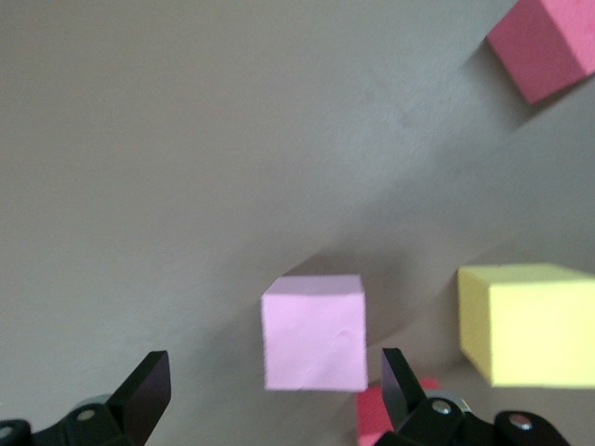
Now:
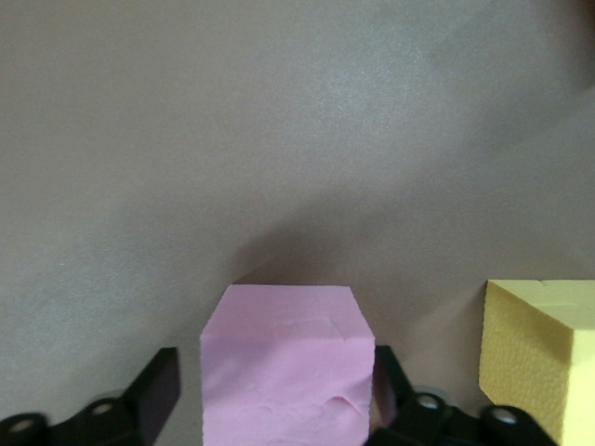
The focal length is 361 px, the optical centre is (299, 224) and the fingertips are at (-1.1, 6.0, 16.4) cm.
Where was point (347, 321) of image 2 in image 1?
[350, 288]
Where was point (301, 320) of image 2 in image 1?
[322, 288]
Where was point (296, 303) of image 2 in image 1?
[321, 282]
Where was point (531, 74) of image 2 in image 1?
[472, 124]
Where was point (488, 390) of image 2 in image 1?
[464, 347]
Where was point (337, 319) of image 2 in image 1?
[345, 287]
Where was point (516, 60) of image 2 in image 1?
[460, 117]
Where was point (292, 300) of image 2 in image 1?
[319, 281]
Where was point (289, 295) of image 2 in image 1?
[318, 279]
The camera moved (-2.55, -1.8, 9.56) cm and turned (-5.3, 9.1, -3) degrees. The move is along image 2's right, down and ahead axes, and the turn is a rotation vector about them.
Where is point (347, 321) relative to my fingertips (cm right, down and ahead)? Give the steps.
Match in image 1: (350, 288)
Lens distortion: small
Without the rotation = (350, 288) rotated by (5.3, -9.1, 3) degrees = (290, 255)
Parallax in y = 255 - 321 = -66 px
Pixels from centre = 255 - 224 = 31 px
Depth = (focal length * move down - pixels from centre * move ahead) / parallax = (361 * (-1.8) - 31 * 9.56) / (-66) = (-649.8 - 296.36) / (-66) = -946.16 / (-66) = 14.3 cm
Right of the camera = (x - centre x) * depth / focal length = (347 - 299) * 14.3 / 361 = 1.9 cm
Down from the camera = (y - centre y) * depth / focal length = (321 - 224) * 14.3 / 361 = 3.8 cm
Offset = (right, down, depth) - fingertips = (1.9, 3.8, 14.3) - (-1.1, 6.0, 16.4) = (3.0, -2.2, -2.1) cm
If I closed now, would that point be between the fingertips? no
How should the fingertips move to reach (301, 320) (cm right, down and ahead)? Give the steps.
Match in image 1: (322, 288)
Lens distortion: small
Without the rotation = (322, 288) rotated by (5.3, -9.1, 3) degrees = (262, 254)
Parallax in y = 254 - 320 = -66 px
Pixels from centre = 254 - 224 = 30 px
Depth = (focal length * move down - pixels from centre * move ahead) / parallax = (361 * (-1.8) - 30 * 9.56) / (-66) = (-649.8 - 286.8) / (-66) = -936.6 / (-66) = 14.2 cm
Right of the camera = (x - centre x) * depth / focal length = (301 - 299) * 14.2 / 361 = 0.1 cm
Down from the camera = (y - centre y) * depth / focal length = (320 - 224) * 14.2 / 361 = 3.8 cm
Offset = (right, down, depth) - fingertips = (0.1, 3.8, 14.2) - (-1.1, 6.0, 16.4) = (1.2, -2.2, -2.2) cm
If I closed now, would that point be between the fingertips? no
